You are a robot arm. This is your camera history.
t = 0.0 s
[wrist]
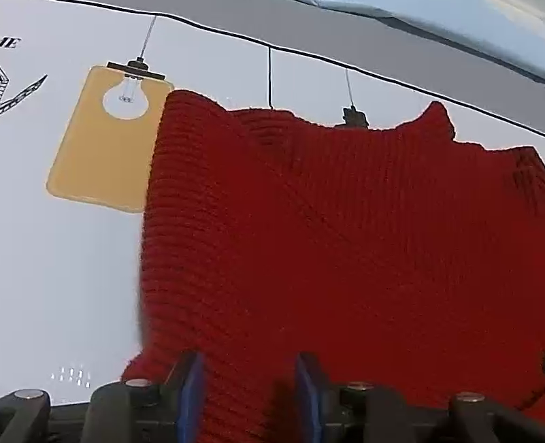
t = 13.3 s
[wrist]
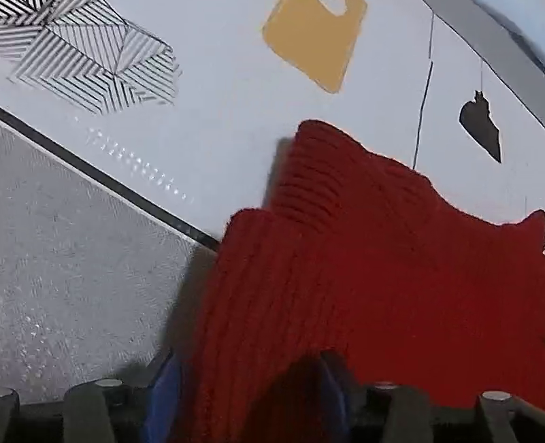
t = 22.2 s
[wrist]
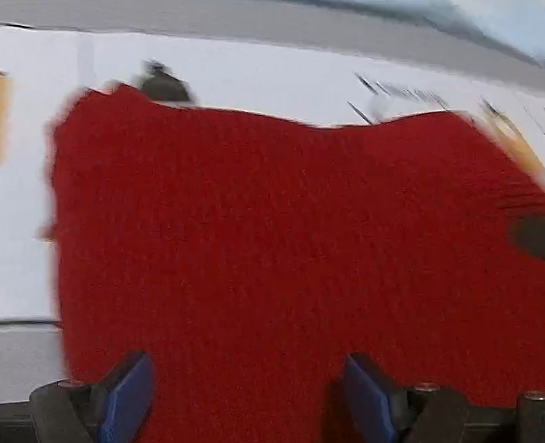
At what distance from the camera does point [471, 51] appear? Around 757 mm.
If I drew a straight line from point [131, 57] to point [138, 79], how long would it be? Around 37 mm.
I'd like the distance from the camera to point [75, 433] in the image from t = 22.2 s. Around 77 mm.
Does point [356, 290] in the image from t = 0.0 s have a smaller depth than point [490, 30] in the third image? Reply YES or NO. YES.
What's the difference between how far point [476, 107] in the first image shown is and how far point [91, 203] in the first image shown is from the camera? Around 196 mm.
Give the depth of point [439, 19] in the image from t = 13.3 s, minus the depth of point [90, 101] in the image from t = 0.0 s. 120 mm.
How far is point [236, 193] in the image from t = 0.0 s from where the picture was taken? Around 250 mm.
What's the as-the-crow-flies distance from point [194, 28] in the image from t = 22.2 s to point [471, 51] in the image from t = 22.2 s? Around 476 mm.
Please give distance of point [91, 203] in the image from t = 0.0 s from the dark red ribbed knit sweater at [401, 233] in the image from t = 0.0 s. Around 173 mm.
